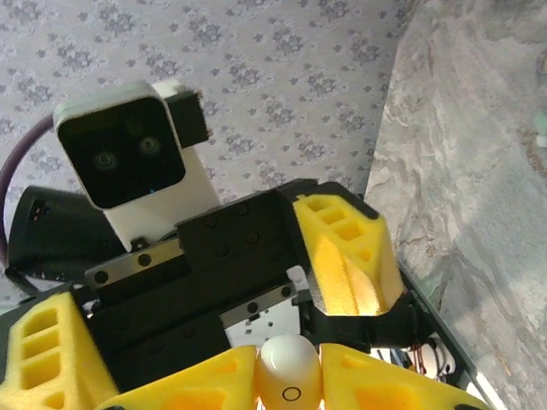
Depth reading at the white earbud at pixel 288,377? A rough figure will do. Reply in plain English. Around 8 cm.
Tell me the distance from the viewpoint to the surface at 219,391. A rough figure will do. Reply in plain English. Somewhere near 7 cm.
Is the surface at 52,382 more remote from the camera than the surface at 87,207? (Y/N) N
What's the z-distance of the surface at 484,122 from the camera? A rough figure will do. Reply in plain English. Maybe 38 cm.
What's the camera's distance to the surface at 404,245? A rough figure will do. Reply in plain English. Its depth is about 53 cm.
